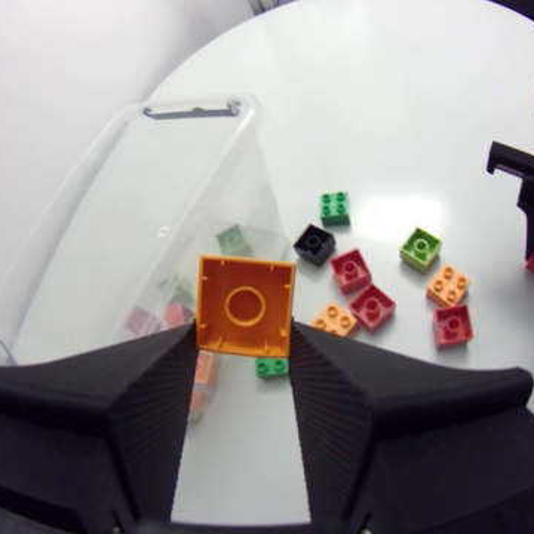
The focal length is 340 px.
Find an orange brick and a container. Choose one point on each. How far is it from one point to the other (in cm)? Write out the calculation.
Orange brick: at (244, 306), depth ≈ 10.7 cm
Container: at (98, 208), depth ≈ 33.2 cm
Difference in the image plane ≈ 16.2 cm
Depth difference = 33.2 - 10.7 = 22.5 cm
Distance = √(difference in the image plane² + depth difference²) = √(16.2² + 22.5²) = 27.7 cm
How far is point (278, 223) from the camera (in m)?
0.34
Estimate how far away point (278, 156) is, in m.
0.45
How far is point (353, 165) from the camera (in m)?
0.39
